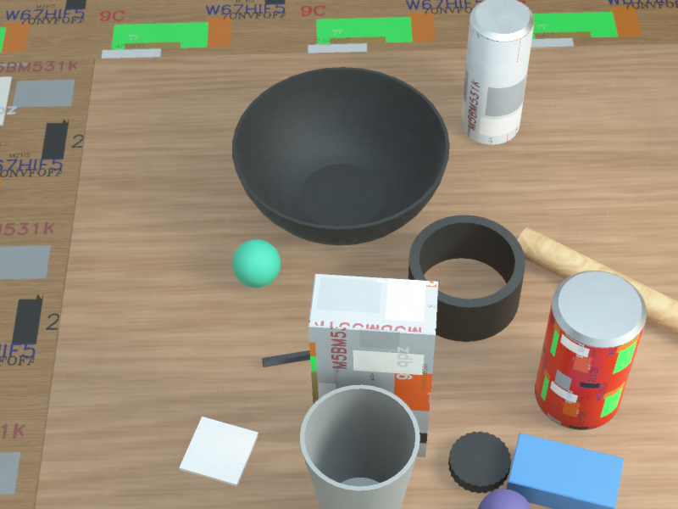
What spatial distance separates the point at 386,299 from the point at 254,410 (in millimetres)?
194

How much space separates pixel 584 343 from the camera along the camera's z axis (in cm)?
88.3

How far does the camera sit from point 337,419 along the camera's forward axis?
893mm

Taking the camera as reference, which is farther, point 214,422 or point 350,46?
point 350,46

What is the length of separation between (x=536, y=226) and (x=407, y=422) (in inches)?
11.60

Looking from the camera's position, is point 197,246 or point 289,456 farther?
point 197,246

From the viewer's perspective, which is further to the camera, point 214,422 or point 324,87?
point 324,87

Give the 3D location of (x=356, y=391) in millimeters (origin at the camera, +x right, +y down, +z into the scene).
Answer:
(12, 93, 875)

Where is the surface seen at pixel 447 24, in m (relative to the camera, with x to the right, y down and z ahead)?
(0.190, -0.401, 2.233)

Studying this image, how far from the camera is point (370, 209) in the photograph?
110.6 centimetres

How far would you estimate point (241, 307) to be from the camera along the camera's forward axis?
3.446 feet

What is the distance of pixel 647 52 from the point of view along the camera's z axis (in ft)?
4.01

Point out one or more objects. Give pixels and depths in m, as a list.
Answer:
- cap (480,461): 0.949 m

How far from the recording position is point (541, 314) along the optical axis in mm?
1042

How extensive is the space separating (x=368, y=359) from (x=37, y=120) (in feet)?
4.52

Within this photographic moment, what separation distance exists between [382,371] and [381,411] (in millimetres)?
30

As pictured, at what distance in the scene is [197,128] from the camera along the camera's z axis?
1172 mm

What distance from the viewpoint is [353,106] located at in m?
1.14
